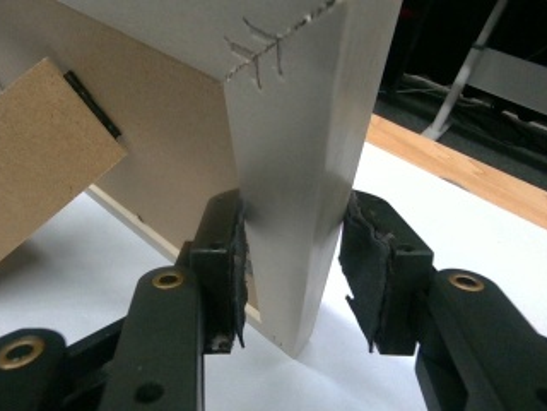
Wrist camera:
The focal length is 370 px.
Work out how far point (477, 185) is from the camera's viewpoint.
A) 390 mm
B) 242 mm
A)
Work out how far point (407, 177) is from the camera's viewpoint.
A) 350 mm
B) 175 mm
A)
Work out how far point (139, 228) is from the camera's viewpoint.
A) 244 mm
B) 115 mm
A)
Work out how far point (508, 139) is from the camera's viewpoint.
A) 3141 mm
B) 1736 mm
B)
Work out how far point (205, 286) is from the camera's viewpoint.
A) 73 mm
B) 107 mm
A)
Work out how far point (474, 168) is from the camera's viewpoint.
A) 414 mm
B) 1030 mm
C) 653 mm
D) 263 mm
A)
